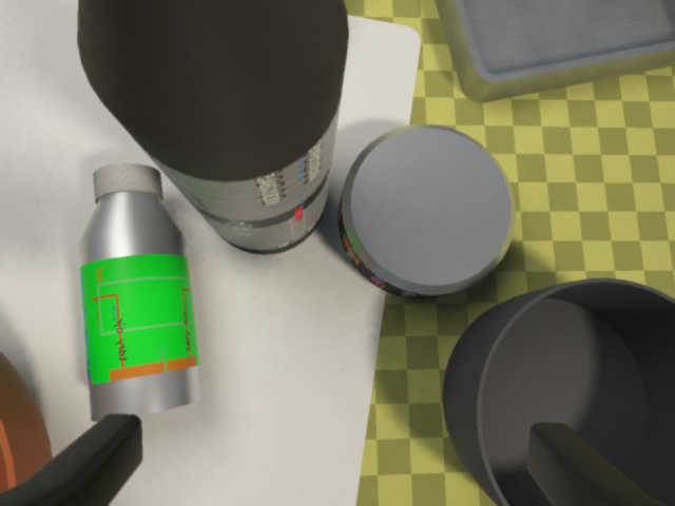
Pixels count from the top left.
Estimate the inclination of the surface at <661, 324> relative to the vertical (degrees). about 1°
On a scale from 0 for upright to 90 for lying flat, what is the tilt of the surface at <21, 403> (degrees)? about 8°
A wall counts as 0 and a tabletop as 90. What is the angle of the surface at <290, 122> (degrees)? about 26°
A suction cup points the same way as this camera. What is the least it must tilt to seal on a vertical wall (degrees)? about 79°
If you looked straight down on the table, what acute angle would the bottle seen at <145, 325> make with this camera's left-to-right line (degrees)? about 81°
